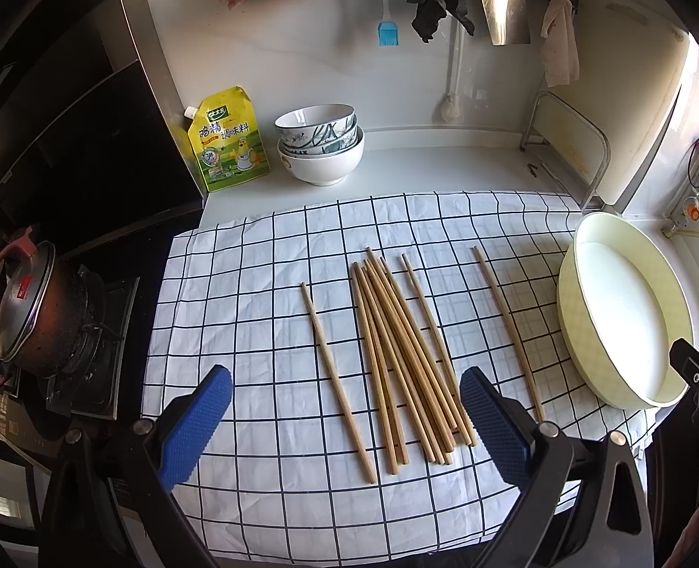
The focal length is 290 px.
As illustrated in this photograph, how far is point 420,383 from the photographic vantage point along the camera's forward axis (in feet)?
0.873

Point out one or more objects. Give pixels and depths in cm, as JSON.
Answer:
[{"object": "round cream tray", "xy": [575, 330], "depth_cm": 24.8}, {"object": "white checked cloth", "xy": [264, 274], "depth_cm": 35.8}, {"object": "stove", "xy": [108, 364], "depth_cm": 29.0}, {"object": "yellow seasoning pouch", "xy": [229, 140], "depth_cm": 42.2}, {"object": "lone chopstick", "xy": [515, 335], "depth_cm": 28.9}]

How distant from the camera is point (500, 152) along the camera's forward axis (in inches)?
19.65

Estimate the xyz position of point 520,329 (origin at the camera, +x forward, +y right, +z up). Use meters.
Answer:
(0.296, 0.206, -0.053)

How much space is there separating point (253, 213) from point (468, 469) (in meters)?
0.455

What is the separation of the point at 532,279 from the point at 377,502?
1.079 ft

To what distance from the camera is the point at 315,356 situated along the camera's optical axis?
0.297 meters

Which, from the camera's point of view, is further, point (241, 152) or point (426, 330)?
point (241, 152)

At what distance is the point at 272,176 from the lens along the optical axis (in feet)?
1.583

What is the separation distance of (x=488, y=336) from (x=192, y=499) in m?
0.381

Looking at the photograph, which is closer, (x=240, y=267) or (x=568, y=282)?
(x=568, y=282)

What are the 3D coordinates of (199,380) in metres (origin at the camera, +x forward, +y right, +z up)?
(0.284, -0.175, -0.112)

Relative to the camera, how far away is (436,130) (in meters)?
0.479

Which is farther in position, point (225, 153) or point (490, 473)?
point (225, 153)

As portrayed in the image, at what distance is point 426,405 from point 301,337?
0.153 metres

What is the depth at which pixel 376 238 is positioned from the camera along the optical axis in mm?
377

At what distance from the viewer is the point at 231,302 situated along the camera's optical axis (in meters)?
0.339

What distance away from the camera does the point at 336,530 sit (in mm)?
194
